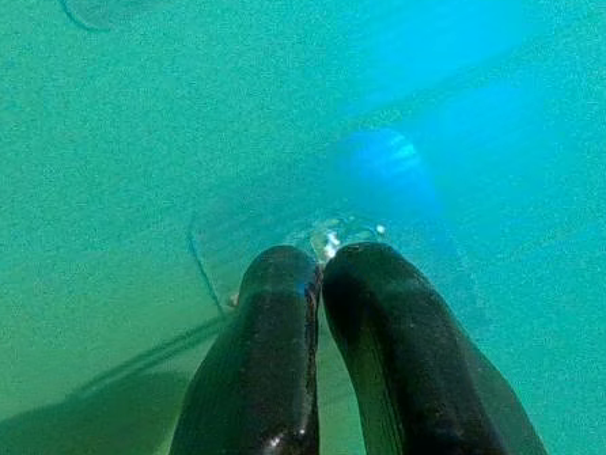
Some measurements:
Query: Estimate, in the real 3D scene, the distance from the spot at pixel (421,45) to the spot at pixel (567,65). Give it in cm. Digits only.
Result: 3.3
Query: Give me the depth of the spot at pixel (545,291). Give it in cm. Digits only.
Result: 12.3
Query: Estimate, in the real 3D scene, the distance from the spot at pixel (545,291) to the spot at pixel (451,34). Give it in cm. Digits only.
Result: 6.1
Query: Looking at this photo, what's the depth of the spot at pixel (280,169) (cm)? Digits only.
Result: 12.7
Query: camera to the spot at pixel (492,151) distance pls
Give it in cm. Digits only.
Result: 12.5
